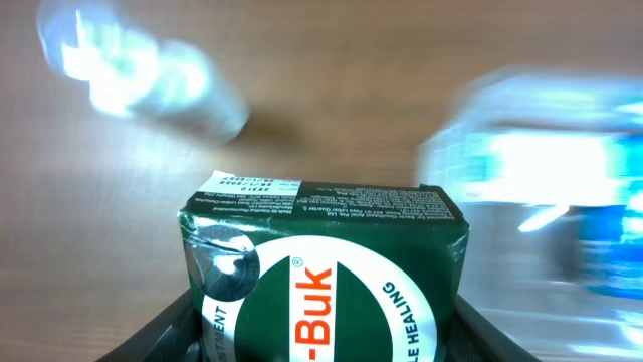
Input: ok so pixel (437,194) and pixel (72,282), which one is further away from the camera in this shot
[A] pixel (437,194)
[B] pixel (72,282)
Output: [B]
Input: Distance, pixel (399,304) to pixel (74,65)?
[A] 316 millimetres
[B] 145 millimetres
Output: [A]
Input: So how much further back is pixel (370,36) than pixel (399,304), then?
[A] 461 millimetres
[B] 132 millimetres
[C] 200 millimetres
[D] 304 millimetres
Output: [C]
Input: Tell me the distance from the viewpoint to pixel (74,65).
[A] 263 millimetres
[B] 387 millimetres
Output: [A]
